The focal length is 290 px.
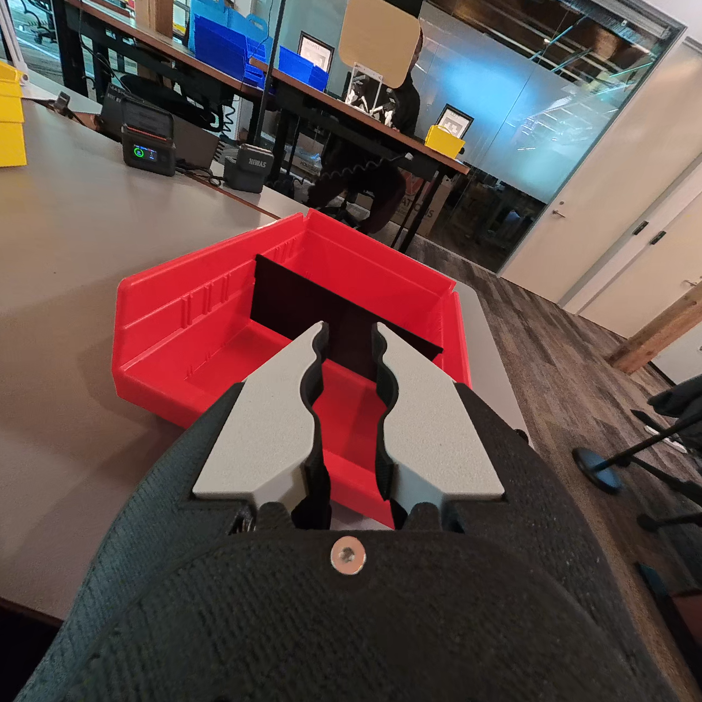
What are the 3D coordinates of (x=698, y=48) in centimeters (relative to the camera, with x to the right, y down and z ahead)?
(300.0, -261.1, 254.5)

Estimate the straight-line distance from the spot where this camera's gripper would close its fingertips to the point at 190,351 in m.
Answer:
0.15

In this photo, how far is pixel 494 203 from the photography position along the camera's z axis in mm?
3545

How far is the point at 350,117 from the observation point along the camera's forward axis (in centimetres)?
155.5

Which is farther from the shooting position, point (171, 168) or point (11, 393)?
point (171, 168)

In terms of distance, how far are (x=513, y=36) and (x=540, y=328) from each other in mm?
2749

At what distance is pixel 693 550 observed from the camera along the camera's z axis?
4.424 feet

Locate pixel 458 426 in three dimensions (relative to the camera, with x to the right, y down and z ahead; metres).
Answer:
(0.029, 0.020, 0.079)

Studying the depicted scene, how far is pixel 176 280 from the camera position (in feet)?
0.61

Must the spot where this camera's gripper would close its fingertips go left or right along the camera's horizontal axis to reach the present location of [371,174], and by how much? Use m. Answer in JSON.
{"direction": "right", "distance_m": 0.127}

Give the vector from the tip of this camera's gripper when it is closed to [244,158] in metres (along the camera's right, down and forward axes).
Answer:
(-0.209, -0.363, 0.424)

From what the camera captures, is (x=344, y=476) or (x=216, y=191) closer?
(x=344, y=476)

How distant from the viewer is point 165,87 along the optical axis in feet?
6.87

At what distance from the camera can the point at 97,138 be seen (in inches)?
21.39

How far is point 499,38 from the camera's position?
277.9 centimetres

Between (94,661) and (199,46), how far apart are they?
2.32 meters

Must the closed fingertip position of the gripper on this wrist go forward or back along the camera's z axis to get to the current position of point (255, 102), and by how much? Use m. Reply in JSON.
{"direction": "forward", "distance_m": 1.583}

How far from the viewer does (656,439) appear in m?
1.31

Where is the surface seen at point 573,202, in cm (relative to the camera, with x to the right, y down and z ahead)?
(249.9, -167.2, 331.4)

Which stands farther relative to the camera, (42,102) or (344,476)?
(42,102)

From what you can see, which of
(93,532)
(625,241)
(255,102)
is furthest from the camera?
(625,241)

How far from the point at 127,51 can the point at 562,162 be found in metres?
3.86

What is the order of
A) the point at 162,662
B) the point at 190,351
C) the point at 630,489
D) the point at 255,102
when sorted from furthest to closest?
1. the point at 255,102
2. the point at 630,489
3. the point at 190,351
4. the point at 162,662

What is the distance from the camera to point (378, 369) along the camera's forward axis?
0.347 feet

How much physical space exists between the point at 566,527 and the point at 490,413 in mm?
31

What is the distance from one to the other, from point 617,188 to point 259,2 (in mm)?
4153

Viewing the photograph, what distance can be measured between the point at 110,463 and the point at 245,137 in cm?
458.1
